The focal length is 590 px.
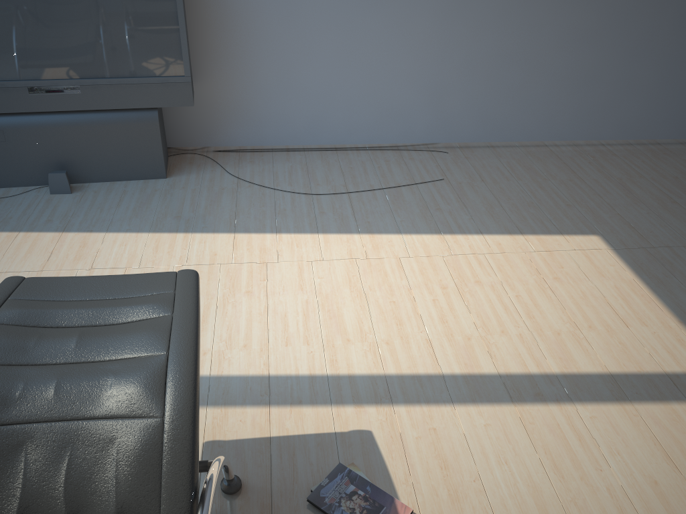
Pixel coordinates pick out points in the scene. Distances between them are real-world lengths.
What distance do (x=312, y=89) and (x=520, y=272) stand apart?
2122 millimetres

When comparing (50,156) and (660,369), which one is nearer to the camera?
(660,369)

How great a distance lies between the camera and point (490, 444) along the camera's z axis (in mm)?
2278

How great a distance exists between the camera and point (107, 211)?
3.73 meters

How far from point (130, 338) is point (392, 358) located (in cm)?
131

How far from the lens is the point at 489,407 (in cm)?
243

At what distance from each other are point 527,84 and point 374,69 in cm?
121

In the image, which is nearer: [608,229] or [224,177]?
[608,229]

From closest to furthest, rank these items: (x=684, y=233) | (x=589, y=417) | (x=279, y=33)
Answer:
(x=589, y=417)
(x=684, y=233)
(x=279, y=33)

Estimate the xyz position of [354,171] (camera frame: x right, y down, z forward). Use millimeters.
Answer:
(81, -626, 4352)

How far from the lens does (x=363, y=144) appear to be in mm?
4702

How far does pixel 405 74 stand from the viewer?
175 inches

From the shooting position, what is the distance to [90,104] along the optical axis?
3.83 metres

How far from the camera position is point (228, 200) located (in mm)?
3910

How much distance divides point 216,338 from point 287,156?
214 cm

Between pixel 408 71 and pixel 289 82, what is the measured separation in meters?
0.89

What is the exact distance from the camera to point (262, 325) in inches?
112

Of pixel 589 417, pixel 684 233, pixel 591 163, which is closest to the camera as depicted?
pixel 589 417

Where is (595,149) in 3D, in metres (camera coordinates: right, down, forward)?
(2.07, -0.88, 4.87)

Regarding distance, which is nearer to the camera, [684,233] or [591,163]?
[684,233]

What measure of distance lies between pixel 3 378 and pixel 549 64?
14.0ft

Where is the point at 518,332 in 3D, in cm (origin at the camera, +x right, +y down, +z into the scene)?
(84, 36, 285)

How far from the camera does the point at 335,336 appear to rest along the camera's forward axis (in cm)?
278
